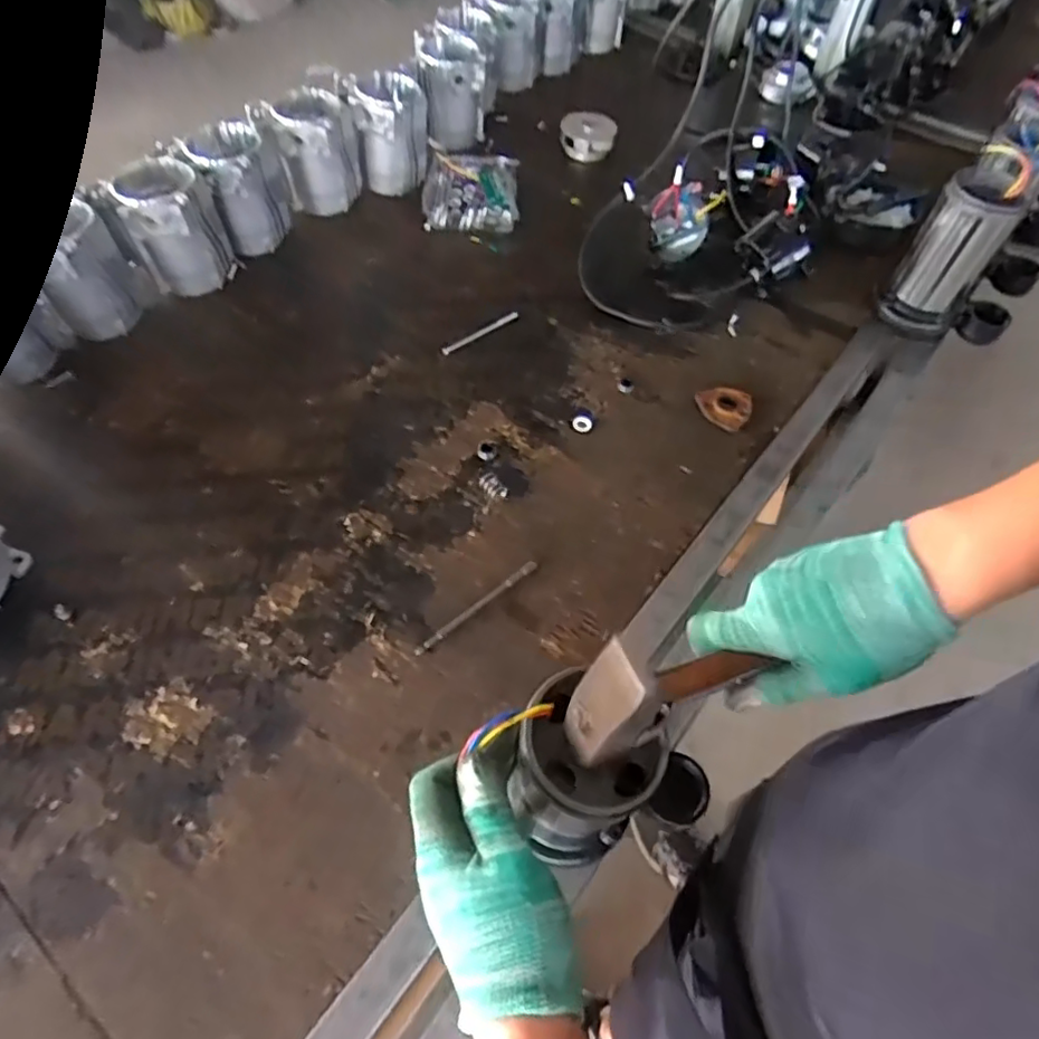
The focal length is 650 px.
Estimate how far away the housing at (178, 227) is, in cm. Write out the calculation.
Endpoints: (140, 159), (210, 293)
Actual size ~ 19.9 cm
Size in pixels = sqrt((210 - 140)**2 + (293 - 159)**2) = 151 px
Distance from the camera = focal length * actual size / size in pixels = 650 * 19.9 / 151 = 85.7 cm
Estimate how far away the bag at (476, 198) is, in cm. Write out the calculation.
Endpoints: (422, 192), (517, 192)
Actual size ~ 15.2 cm
Size in pixels = 517 - 422 = 95 px
Distance from the camera = focal length * actual size / size in pixels = 650 * 15.2 / 95 = 104.0 cm
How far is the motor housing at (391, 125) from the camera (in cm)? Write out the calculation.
Endpoints: (375, 70), (403, 196)
Actual size ~ 19.9 cm
Size in pixels = sqrt((403 - 375)**2 + (196 - 70)**2) = 129 px
Distance from the camera = focal length * actual size / size in pixels = 650 * 19.9 / 129 = 100.3 cm
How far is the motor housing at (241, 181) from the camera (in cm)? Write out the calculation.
Endpoints: (206, 125), (276, 250)
Actual size ~ 20.1 cm
Size in pixels = sqrt((276 - 206)**2 + (250 - 125)**2) = 143 px
Distance from the camera = focal length * actual size / size in pixels = 650 * 20.1 / 143 = 91.4 cm
